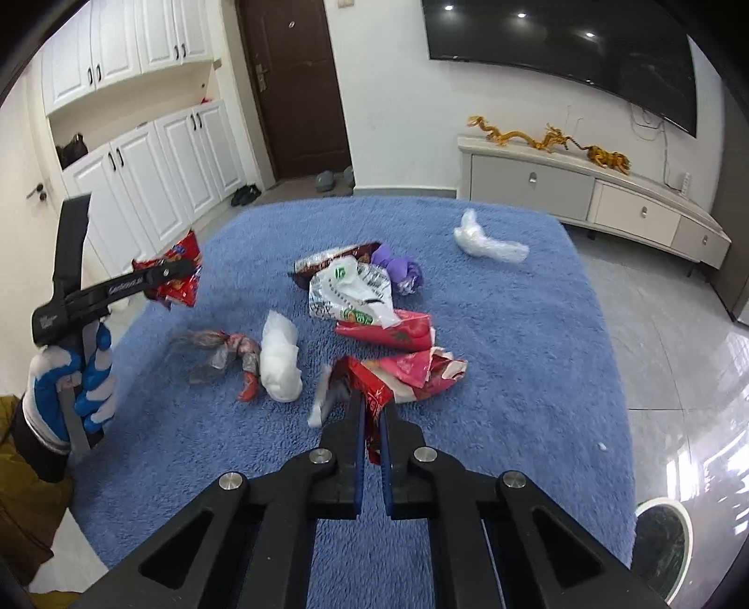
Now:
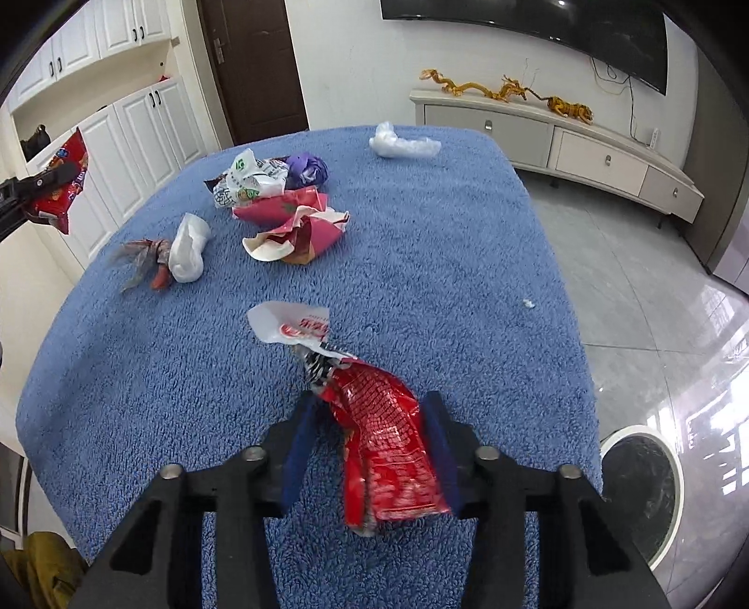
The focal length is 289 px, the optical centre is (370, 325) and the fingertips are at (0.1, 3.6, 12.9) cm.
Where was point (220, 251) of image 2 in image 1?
[314, 363]
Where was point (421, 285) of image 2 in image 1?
[524, 433]
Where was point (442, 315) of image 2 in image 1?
[540, 464]
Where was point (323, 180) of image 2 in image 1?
[418, 286]
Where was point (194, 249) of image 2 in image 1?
[292, 366]
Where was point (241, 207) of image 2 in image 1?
[346, 328]
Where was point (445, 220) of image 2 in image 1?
[541, 354]
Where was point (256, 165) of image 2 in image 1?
[357, 273]
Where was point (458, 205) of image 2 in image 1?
[549, 332]
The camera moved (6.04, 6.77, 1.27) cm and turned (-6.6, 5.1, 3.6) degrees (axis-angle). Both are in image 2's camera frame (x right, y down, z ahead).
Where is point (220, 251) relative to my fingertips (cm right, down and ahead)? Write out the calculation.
In image 1: (314, 363)
Lens distortion: too large to triangulate
Depth ≈ 20.9 cm
Right of the camera ≈ -12.3 cm
Down from the camera ≈ -6.1 cm
From the fingertips = (right, down, depth) - fingertips = (-12.3, -6.1, 20.9) - (0.1, 3.6, 12.9) = (-12.4, -9.7, 8.0) cm
Would the fingertips close on that exact spot? no
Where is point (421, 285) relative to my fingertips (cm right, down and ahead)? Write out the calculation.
In image 1: (524, 433)
Lens distortion: too large to triangulate
Depth ≈ 16.0 cm
Right of the camera = (x - centre x) × depth / focal length = (421 - 370) × 16.0 / 289 = 2.8 cm
Down from the camera = (y - centre y) × depth / focal length = (285 - 325) × 16.0 / 289 = -2.2 cm
From the fingertips = (right, down, depth) - fingertips = (2.8, -2.2, 16.0) - (0.1, 3.6, 12.9) = (2.7, -5.8, 3.1) cm
Would the fingertips close on that exact spot? no
